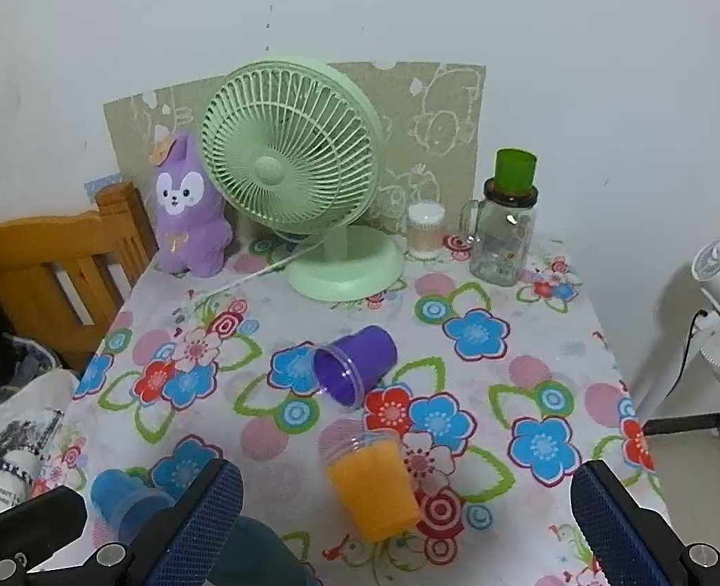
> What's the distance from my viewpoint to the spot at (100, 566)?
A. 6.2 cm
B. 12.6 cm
A.
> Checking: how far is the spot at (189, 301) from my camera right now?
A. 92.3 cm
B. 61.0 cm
B.
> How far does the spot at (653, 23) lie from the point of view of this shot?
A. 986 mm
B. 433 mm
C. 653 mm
B.
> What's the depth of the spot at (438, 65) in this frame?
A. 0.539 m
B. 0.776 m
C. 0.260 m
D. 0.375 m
A.
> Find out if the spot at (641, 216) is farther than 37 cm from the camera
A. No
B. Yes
B.
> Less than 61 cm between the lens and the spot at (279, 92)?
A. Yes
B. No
A.
